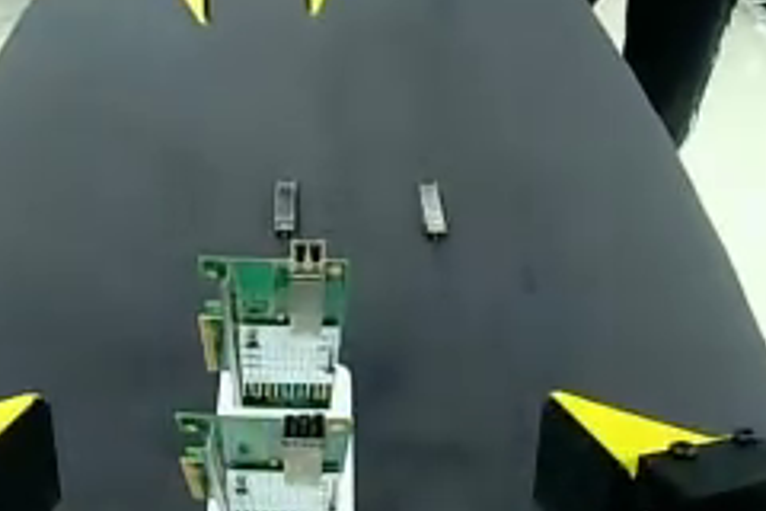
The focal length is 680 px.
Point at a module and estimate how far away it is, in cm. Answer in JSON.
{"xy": [276, 317], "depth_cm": 30.4}
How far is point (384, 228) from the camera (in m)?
0.493
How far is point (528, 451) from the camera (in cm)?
36.0
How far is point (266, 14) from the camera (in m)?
0.711
